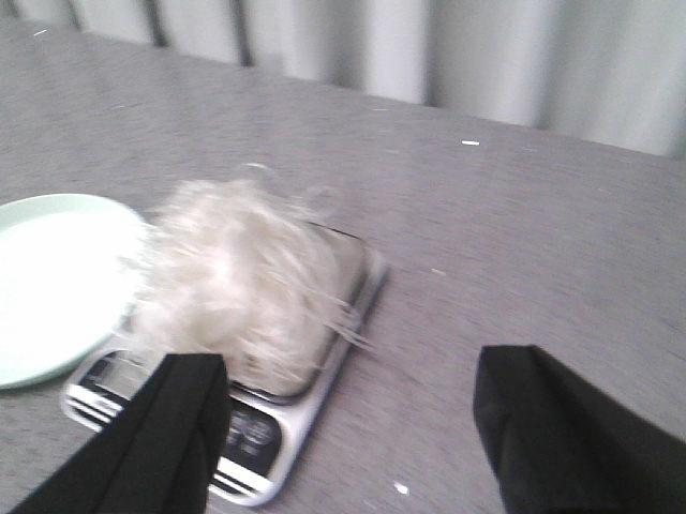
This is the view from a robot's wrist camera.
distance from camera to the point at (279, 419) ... 32.3 cm
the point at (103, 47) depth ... 70.5 cm
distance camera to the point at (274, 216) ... 33.3 cm
